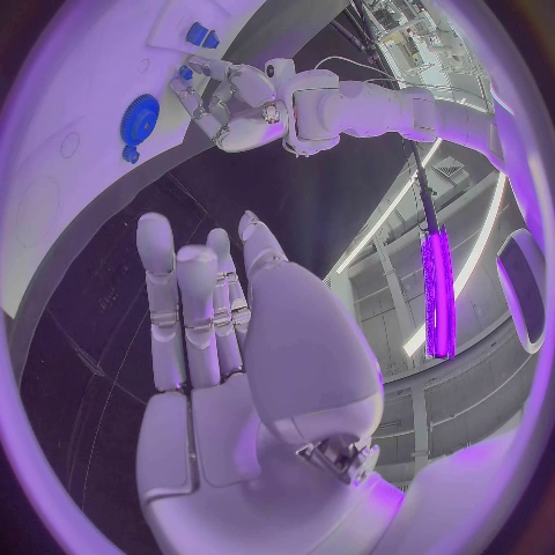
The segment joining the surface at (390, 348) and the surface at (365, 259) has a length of 143 centimeters.
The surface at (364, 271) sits 281 centimeters from the camera.
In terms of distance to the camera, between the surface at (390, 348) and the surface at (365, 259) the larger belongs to the surface at (365, 259).
